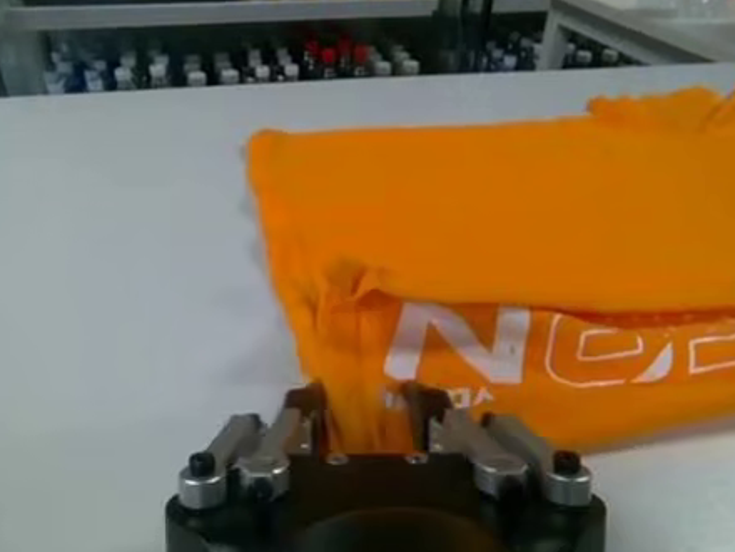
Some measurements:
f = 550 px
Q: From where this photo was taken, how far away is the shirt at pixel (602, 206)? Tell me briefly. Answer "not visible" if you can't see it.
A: Close to 38.6 centimeters.
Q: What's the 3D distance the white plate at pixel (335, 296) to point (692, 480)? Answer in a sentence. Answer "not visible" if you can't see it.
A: not visible
